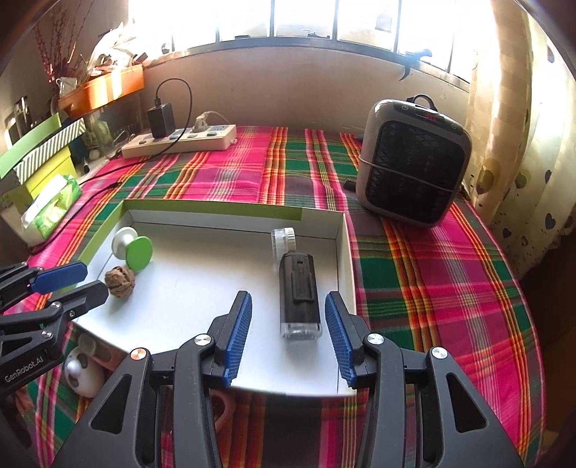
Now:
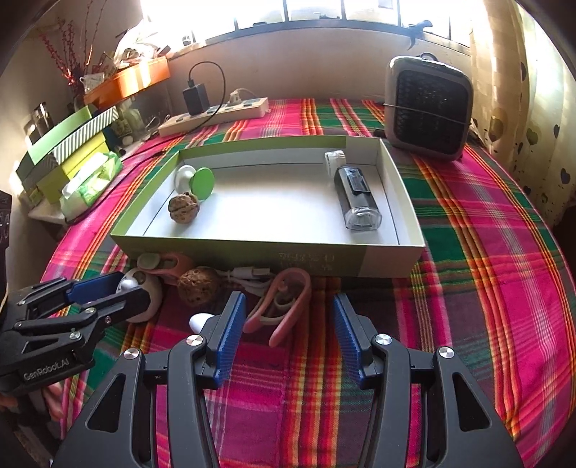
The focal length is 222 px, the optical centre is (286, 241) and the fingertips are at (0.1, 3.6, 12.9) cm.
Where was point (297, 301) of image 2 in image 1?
[219, 419]
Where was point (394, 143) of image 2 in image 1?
[365, 205]
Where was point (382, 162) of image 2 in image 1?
[341, 243]
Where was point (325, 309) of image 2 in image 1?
[248, 424]
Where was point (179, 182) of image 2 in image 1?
[117, 248]
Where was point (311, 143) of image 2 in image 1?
[261, 211]
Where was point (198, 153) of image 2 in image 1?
[144, 205]
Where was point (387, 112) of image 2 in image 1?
[361, 168]
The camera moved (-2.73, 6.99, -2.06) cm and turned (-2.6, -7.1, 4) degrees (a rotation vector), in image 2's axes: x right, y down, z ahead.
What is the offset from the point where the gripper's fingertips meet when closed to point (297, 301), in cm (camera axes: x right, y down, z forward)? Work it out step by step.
Same point in image 1: (219, 419)
Lens distortion: too large to triangulate
Depth by eye ~ 11.9 cm
Right of the camera = (x - centre x) * depth / focal length = (297 - 286) * 11.9 / 222 = 0.6 cm
Down from the camera = (y - centre y) * depth / focal length = (301 - 241) * 11.9 / 222 = 3.2 cm
From the fingertips = (right, down, depth) - fingertips = (0.6, 3.2, 11.9) - (0.1, 3.6, 12.9) = (0.5, -0.4, -1.0) cm
Is that point where the fingertips would close? yes
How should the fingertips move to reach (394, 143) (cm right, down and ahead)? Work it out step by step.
Same point in image 1: (365, 205)
Lens distortion: too large to triangulate
Depth by eye ~ 24.6 cm
Right of the camera ~ 14.3 cm
Down from the camera ~ -12.9 cm
From the fingertips = (right, down, depth) - fingertips = (14.3, -12.9, 24.6) - (0.1, 3.6, 12.9) = (14.2, -16.5, 11.7) cm
Is that point where the fingertips would close? no
